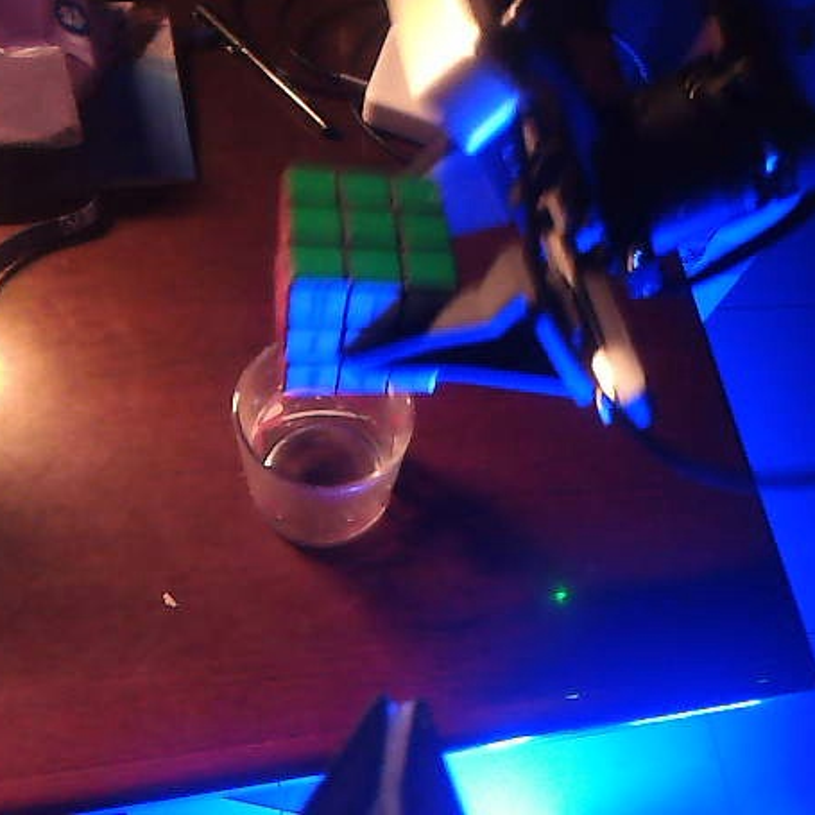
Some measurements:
<question>Say the depth of the cup seen at [321, 455].</question>
<answer>44.1 cm.</answer>
<question>Camera view: the cup seen at [321, 455] left or right of the gripper?</question>
<answer>Left.</answer>
